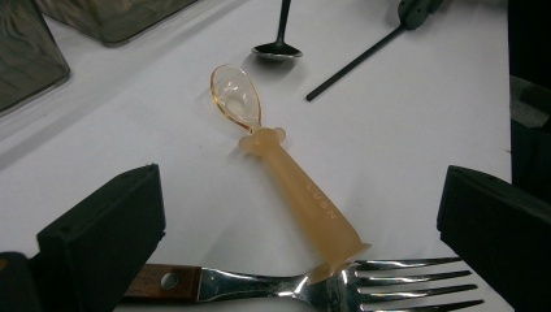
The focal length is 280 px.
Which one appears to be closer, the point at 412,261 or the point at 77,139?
the point at 412,261

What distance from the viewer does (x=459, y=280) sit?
0.124 m

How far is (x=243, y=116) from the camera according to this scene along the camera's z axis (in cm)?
16.9

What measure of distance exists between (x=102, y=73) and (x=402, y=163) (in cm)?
19.3

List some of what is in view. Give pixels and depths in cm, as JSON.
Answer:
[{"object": "dark metal spoon", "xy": [280, 48], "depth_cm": 20.2}, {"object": "translucent amber spoon", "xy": [286, 170], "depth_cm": 13.4}]

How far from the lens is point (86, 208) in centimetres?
6.3

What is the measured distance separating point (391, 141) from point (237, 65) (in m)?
0.116

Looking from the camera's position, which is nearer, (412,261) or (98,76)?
(412,261)

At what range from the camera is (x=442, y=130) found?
0.184m

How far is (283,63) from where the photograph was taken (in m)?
0.207

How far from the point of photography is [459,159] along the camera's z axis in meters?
0.170

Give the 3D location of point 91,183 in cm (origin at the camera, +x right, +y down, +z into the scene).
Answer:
(-8.6, 1.4, 13.2)

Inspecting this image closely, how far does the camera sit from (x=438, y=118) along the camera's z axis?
0.624 ft

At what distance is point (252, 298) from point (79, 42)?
203 mm

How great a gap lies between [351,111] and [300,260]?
0.344ft

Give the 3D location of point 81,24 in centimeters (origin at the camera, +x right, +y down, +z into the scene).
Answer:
(-13.2, -8.9, 19.0)

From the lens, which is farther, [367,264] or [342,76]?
[342,76]

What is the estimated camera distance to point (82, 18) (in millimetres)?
185
